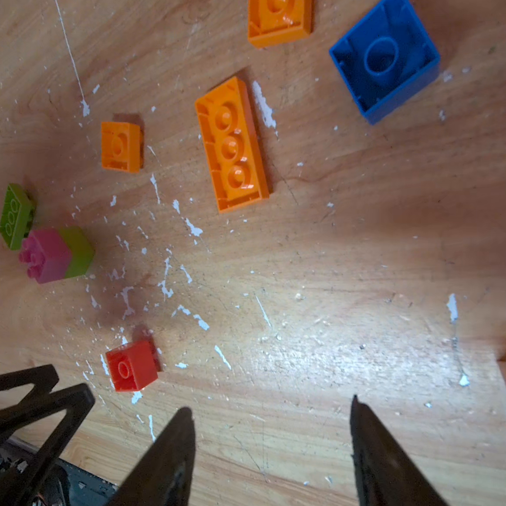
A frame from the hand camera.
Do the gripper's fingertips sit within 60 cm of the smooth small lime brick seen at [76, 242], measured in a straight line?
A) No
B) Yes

B)

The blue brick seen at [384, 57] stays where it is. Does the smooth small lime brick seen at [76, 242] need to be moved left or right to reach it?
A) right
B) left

A)

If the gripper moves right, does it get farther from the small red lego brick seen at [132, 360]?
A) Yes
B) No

A)

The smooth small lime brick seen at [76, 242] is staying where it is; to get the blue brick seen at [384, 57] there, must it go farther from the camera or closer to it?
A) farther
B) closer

A)

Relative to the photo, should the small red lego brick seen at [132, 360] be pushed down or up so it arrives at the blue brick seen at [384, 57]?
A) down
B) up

B)

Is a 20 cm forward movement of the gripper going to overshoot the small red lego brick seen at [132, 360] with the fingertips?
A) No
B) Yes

B)

